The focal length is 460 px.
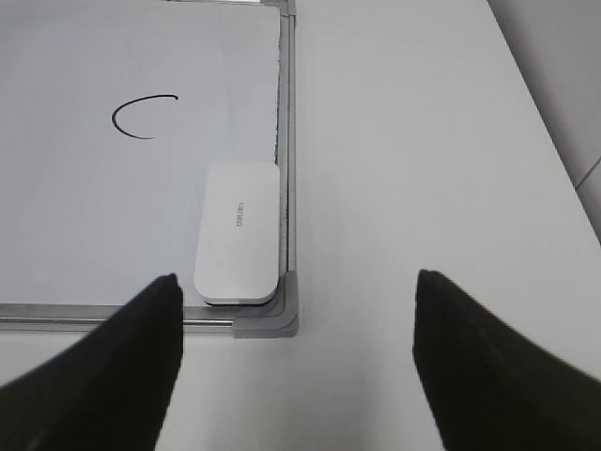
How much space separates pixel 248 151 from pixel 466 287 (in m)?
0.22

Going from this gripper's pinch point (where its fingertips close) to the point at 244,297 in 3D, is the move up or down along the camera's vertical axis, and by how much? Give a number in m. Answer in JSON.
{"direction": "down", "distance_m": 0.036}

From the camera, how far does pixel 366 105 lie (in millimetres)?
488

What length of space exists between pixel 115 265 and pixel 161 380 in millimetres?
276

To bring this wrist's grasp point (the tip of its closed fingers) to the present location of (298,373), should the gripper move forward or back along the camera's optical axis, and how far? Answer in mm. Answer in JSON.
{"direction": "forward", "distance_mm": 196}

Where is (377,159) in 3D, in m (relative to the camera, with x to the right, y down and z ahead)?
(0.071, -0.047, 0.442)

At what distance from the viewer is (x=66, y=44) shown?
0.52 metres

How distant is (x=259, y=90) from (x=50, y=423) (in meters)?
0.45

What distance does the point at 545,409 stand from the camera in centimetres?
6.6

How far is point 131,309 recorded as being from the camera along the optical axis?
9.6 centimetres

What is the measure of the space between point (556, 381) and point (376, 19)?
58.2cm

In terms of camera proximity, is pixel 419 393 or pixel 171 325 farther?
pixel 419 393

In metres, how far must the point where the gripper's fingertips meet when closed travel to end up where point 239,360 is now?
0.22

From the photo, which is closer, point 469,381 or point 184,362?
point 469,381

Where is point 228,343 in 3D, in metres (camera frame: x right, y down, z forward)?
(-0.052, 0.096, 0.327)

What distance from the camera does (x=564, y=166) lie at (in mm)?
468

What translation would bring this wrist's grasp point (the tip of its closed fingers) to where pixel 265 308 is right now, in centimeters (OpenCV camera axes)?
(-2.6, 4.7, 21.2)

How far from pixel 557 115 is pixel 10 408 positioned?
1.777ft

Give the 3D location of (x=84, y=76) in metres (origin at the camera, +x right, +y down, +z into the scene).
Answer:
(-0.229, -0.138, 0.487)

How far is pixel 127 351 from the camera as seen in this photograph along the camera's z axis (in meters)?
0.08

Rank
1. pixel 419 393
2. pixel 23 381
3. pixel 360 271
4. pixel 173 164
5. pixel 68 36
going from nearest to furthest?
pixel 23 381
pixel 419 393
pixel 360 271
pixel 173 164
pixel 68 36

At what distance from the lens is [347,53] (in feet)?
1.78

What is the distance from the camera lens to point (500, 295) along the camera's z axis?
361 millimetres

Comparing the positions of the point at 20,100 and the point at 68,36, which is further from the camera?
the point at 68,36

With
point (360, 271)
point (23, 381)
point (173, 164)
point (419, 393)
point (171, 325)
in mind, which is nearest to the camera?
point (23, 381)

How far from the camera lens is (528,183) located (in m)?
0.43
